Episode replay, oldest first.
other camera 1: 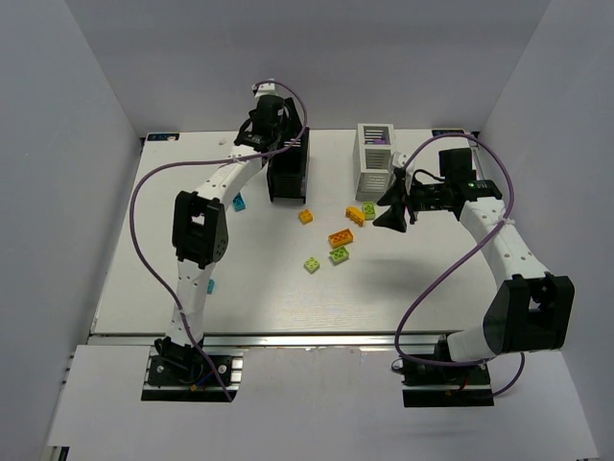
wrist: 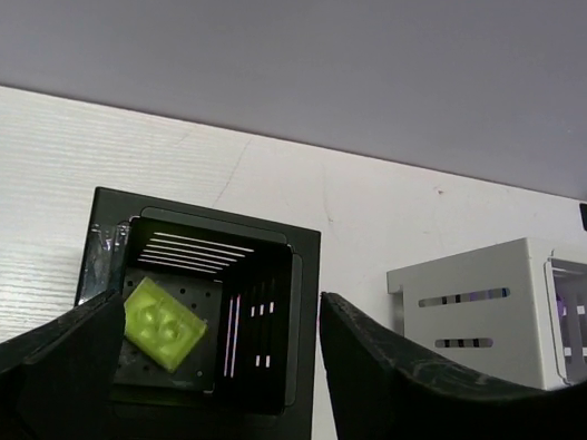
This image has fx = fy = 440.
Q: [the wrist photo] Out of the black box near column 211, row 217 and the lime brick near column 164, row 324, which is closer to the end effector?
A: the black box
